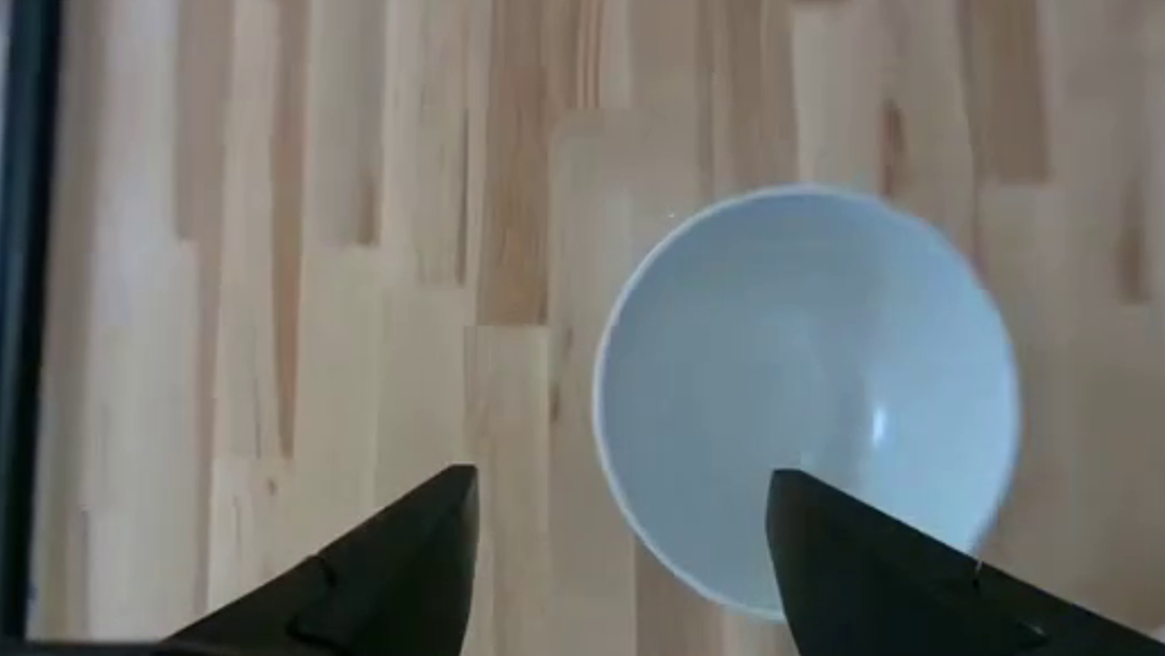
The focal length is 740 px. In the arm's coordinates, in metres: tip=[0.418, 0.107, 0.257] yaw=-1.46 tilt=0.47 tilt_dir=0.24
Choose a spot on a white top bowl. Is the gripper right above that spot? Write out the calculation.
White top bowl: pixel (806, 394)
Where the gripper would land: (626, 477)
Error right in the image ≈ 0.078 m
Error up in the image ≈ 0.037 m
Image right, in the arm's axes = (cos(yaw), sin(yaw)) = (cos(-1.46), sin(-1.46)) = (0.111, -0.994)
Image up, in the arm's axes = (-sin(yaw), cos(yaw)) = (0.994, 0.111)
Move = error right · image right + error up · image up = 0.078 · (0.111, -0.994) + 0.037 · (0.994, 0.111) = (0.045, -0.073) m
New position = tip + move = (0.418, 0.107) + (0.045, -0.073) = (0.463, 0.034) m
Distance to move = √(0.045² + (-0.073)²) = 0.086 m
Lined up (within 0.02 m)? 0.086 ≥ 0.02, so no
